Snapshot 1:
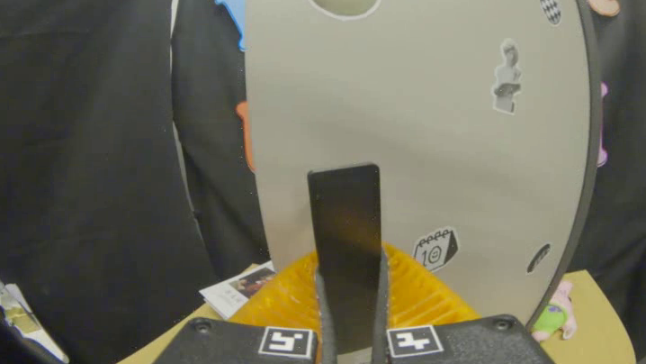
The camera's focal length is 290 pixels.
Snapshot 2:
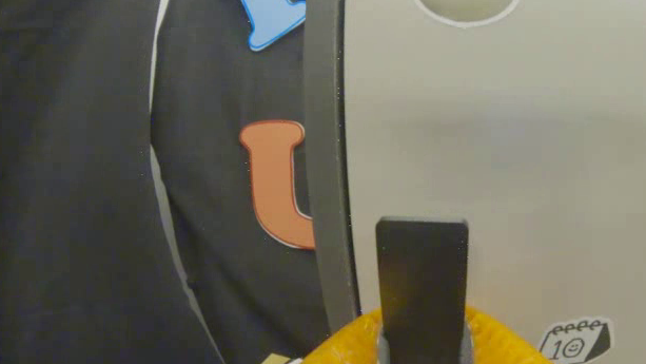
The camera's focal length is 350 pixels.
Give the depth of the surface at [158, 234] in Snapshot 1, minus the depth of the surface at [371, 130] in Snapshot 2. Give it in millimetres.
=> 776mm
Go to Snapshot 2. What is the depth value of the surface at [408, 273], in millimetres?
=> 108mm
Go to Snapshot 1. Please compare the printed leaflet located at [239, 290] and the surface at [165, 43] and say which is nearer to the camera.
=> the printed leaflet located at [239, 290]
